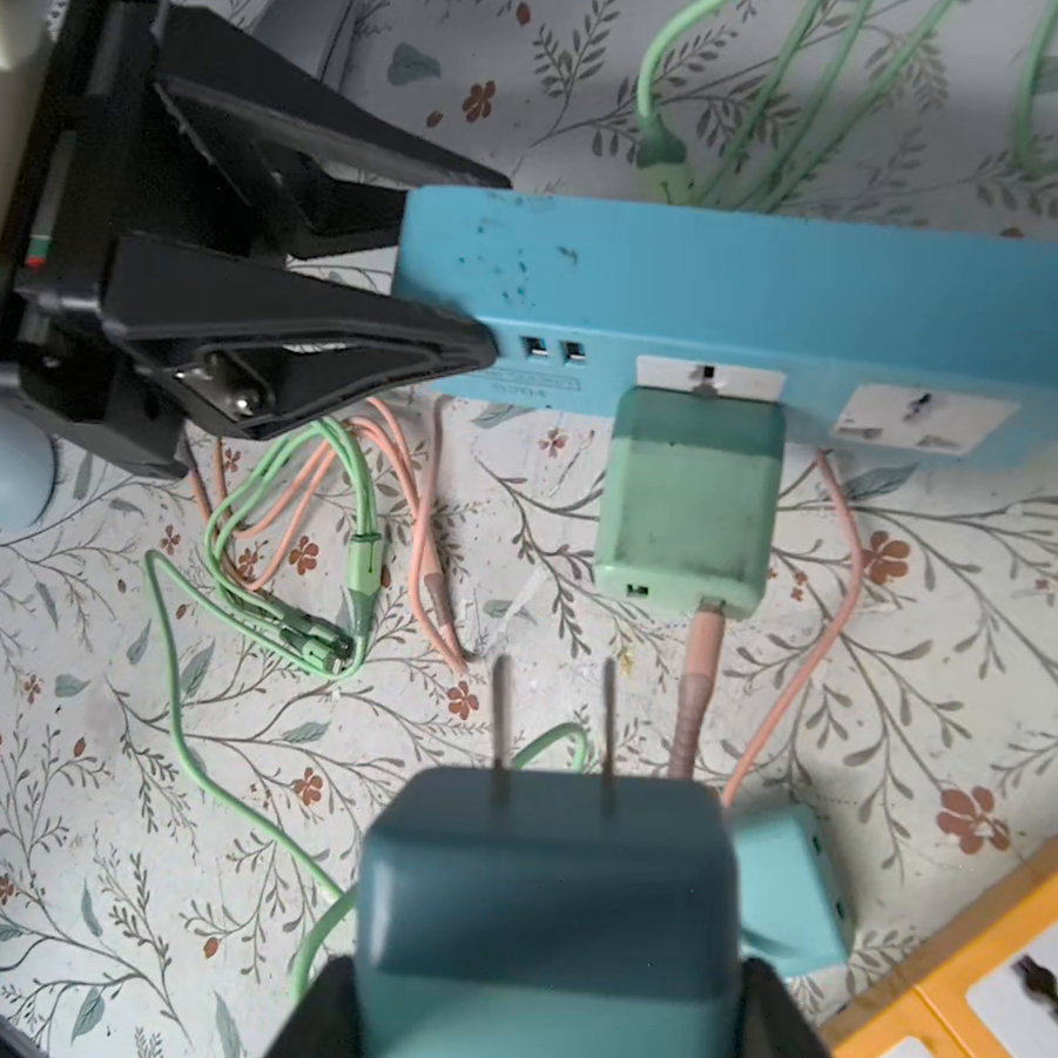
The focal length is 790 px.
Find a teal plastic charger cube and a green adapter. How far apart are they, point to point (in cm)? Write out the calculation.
Teal plastic charger cube: at (548, 911), depth ~ 7.7 cm
Green adapter: at (689, 500), depth ~ 17.1 cm
Difference across the image ~ 5.3 cm
Depth difference = 17.1 - 7.7 = 9.4 cm
Distance = sqrt(difference across the image**2 + depth difference**2) = sqrt(5.3**2 + 9.4**2) = 10.8 cm
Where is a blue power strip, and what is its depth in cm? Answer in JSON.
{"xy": [916, 339], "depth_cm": 15.6}
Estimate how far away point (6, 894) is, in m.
0.441
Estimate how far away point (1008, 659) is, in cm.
23.1
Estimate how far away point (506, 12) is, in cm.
33.6
